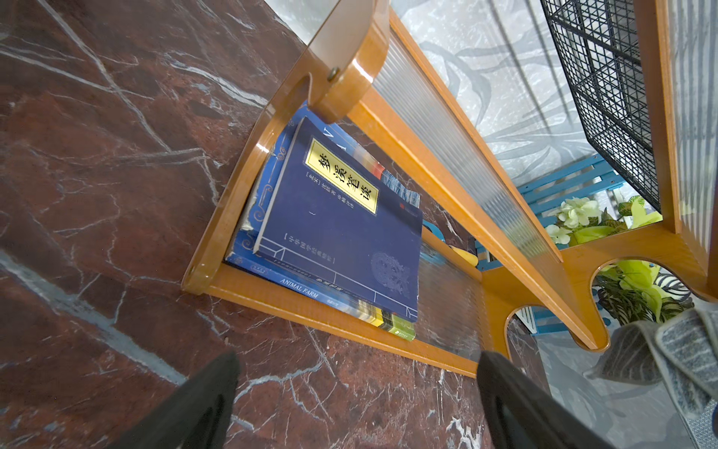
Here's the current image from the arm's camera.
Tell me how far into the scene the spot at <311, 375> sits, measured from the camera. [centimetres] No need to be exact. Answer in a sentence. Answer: From the viewpoint of this photo, the spot at <311, 375> is 21 cm away.
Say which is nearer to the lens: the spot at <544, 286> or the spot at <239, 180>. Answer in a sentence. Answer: Comparing the spot at <544, 286> and the spot at <239, 180>, the smaller distance from the camera belongs to the spot at <239, 180>.
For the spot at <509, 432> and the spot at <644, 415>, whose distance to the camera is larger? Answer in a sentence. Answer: Depth comparison of the spot at <509, 432> and the spot at <644, 415>: the farther is the spot at <644, 415>.
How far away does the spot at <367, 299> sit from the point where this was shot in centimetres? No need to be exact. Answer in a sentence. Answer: Along the camera's viewing axis, the spot at <367, 299> is 23 cm out.
